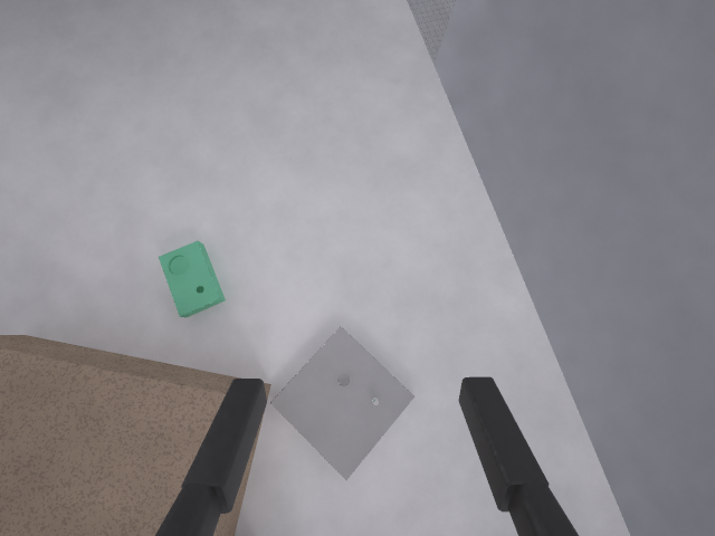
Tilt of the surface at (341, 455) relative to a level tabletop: 0°
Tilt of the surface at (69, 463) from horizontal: 0°
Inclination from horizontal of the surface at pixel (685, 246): 90°
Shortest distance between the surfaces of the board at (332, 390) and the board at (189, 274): 0.100 m
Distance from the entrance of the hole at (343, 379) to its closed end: 0.004 m
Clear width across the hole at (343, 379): 0.011 m
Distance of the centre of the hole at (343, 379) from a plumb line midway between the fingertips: 0.022 m
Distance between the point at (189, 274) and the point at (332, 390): 0.173 m
